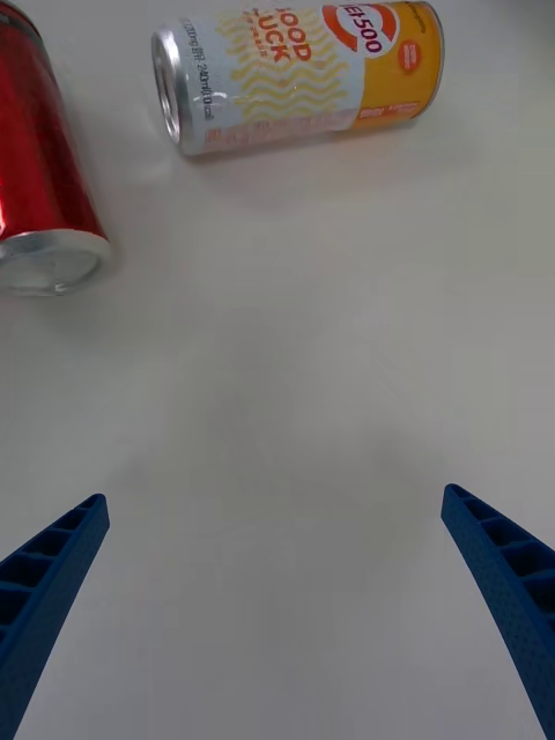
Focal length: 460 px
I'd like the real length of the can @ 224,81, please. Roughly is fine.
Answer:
6 inches
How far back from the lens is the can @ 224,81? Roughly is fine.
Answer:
7 inches
